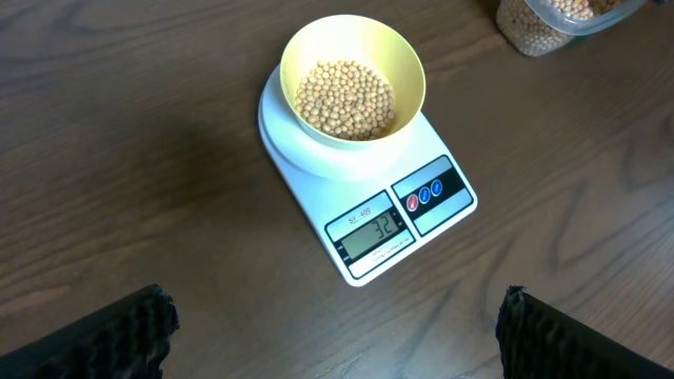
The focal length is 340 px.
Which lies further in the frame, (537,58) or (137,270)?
(537,58)

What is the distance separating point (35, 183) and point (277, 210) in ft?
0.703

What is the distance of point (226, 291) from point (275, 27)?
282mm

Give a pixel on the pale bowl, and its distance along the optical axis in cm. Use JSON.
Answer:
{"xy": [315, 31], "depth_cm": 28.6}

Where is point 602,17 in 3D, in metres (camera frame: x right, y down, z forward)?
(0.268, -0.176, 0.346)

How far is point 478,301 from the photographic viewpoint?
0.319 m

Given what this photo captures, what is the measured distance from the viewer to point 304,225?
1.048 ft

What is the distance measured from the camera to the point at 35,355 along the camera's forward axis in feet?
0.190

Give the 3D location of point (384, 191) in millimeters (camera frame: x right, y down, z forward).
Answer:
(41, 1, 315)

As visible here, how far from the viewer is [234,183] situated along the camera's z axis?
32.3cm

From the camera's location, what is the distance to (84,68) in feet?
1.107

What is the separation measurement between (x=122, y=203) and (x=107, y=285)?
0.233ft

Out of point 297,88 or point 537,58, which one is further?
point 537,58

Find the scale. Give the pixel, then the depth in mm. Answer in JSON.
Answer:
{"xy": [305, 158], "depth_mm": 297}

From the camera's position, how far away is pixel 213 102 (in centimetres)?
34.4

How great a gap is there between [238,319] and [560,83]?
1.442 feet

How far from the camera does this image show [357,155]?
11.59 inches

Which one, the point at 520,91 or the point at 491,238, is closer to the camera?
the point at 491,238

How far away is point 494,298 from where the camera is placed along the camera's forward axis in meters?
0.322
